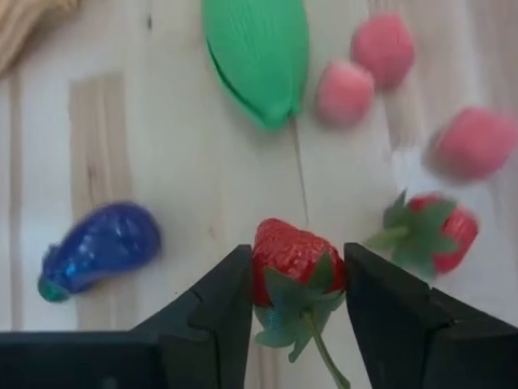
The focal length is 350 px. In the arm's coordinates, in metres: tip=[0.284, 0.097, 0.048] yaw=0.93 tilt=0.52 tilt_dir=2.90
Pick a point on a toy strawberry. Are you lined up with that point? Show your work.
Toy strawberry: at (298, 263)
Where the gripper would land: (298, 256)
Error right in the image ~ 0.001 m
Error up in the image ~ -0.002 m
Image right, in the arm's axes = (cos(yaw), sin(yaw)) = (cos(0.93), sin(0.93)) = (0.598, 0.802)
Image up, in the arm's axes = (-sin(yaw), cos(yaw)) = (-0.802, 0.598)
Move = error right * image right + error up * image up = 0.001 * (0.598, 0.802) + (-0.002) * (-0.802, 0.598) = (0.002, 0.000) m
New position = tip + move = (0.284, 0.097) + (0.002, 0.000) = (0.286, 0.097) m
Distance to move = sqrt(0.002**2 + 0.000**2) = 0.002 m
Lined up (within 0.02 m)? 0.002 < 0.02, so yes
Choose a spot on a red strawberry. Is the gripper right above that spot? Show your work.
Red strawberry: at (461, 227)
Where the gripper would land: (298, 256)
Error right in the image ~ 0.056 m
Error up in the image ~ 0.010 m
Image right, in the arm's axes = (cos(yaw), sin(yaw)) = (cos(0.93), sin(0.93)) = (0.598, 0.802)
Image up, in the arm's axes = (-sin(yaw), cos(yaw)) = (-0.802, 0.598)
Move = error right * image right + error up * image up = 0.056 * (0.598, 0.802) + 0.010 * (-0.802, 0.598) = (0.025, 0.051) m
New position = tip + move = (0.284, 0.097) + (0.025, 0.051) = (0.309, 0.148) m
Distance to move = sqrt(0.025**2 + 0.051**2) = 0.057 m
Lined up (within 0.02 m)? 0.057 >= 0.02, so no
